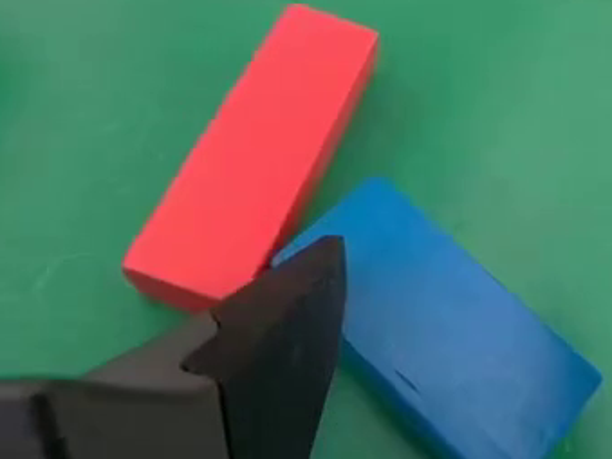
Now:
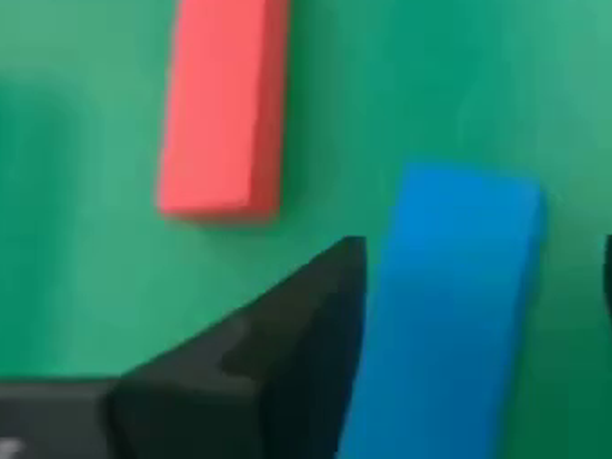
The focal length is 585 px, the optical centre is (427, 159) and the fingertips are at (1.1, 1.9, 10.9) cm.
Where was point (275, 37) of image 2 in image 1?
[336, 130]
